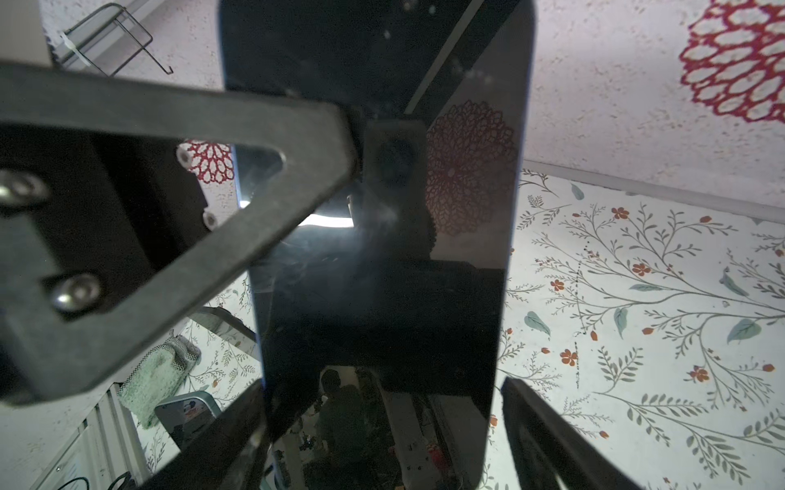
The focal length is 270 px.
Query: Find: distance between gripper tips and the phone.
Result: 282 millimeters
